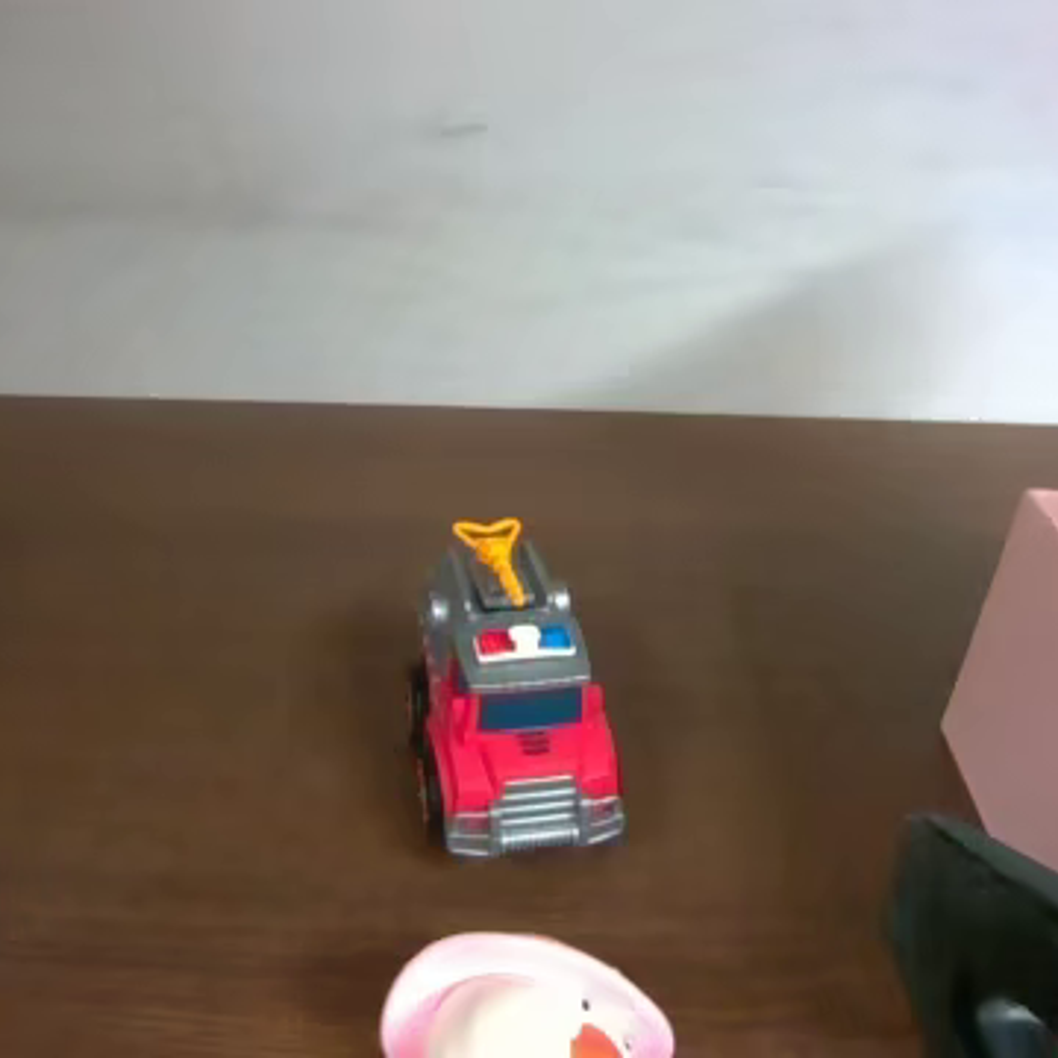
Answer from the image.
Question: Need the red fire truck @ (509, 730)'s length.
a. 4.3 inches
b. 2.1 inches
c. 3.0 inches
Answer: a.

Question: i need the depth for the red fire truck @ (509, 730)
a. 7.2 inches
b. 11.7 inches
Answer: b.

